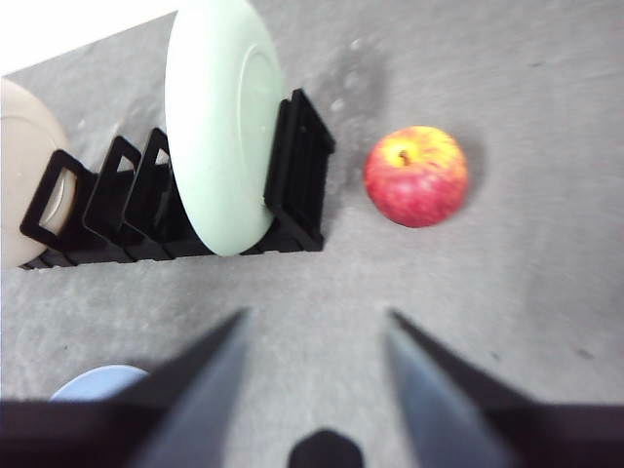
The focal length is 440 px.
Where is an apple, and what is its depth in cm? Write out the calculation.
Pixel: (414, 170)
Opposite edges: (367, 193), (465, 160)
Apparent size = √((465 - 367)² + (193 - 160)²) = 103 px
True size ≈ 7.3 cm
Distance from the camera = focal length · true size / apparent size = 440 · 7.3 / 103 = 31.2 cm
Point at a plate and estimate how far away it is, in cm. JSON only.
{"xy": [224, 82], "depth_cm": 26.2}
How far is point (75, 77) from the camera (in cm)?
71.7
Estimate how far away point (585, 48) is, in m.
0.366
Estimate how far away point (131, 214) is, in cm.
39.6
